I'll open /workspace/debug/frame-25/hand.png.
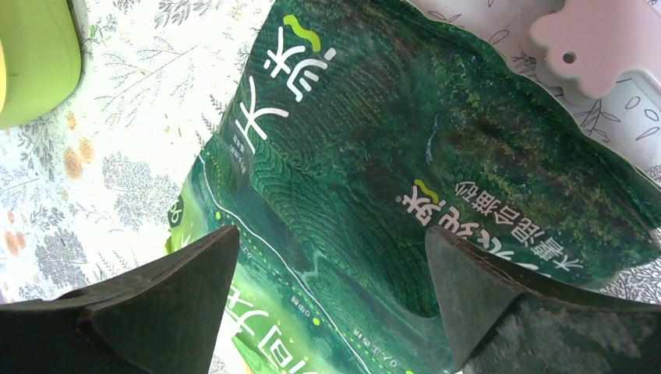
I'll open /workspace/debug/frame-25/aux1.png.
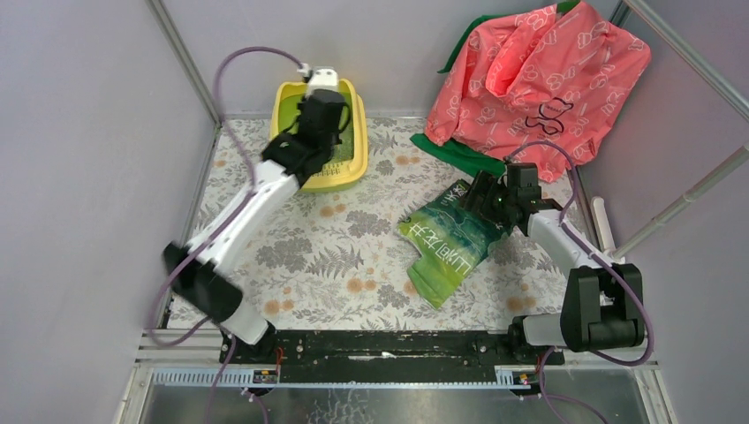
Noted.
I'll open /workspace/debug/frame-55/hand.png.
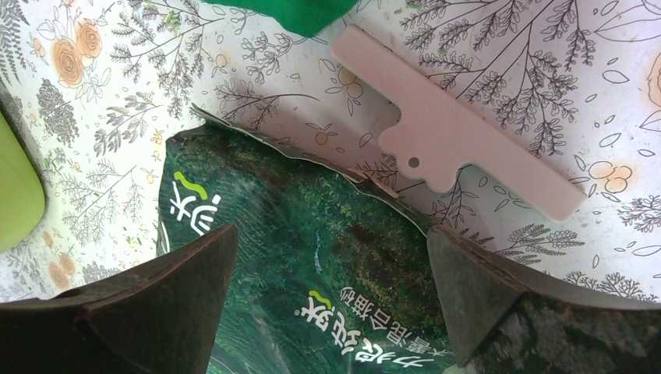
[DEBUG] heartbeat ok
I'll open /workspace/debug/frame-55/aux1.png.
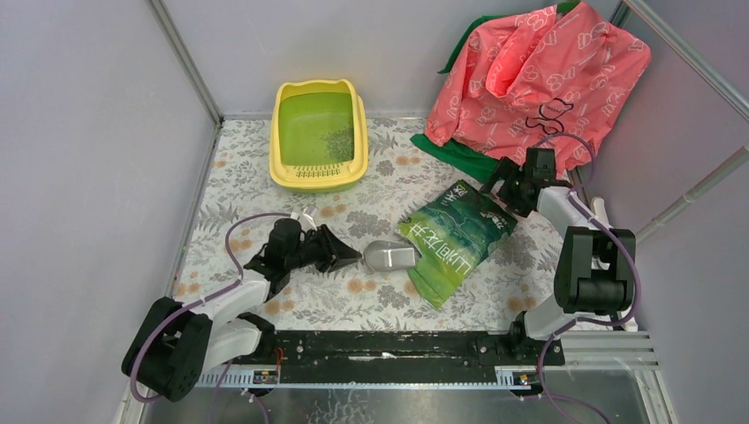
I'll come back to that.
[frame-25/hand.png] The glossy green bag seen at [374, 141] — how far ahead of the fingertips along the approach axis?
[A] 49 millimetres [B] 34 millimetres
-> [B]
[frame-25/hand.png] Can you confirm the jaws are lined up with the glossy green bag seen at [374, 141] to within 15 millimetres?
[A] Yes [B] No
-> [B]
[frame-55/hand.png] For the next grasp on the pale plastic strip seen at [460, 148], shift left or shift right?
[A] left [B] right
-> [B]
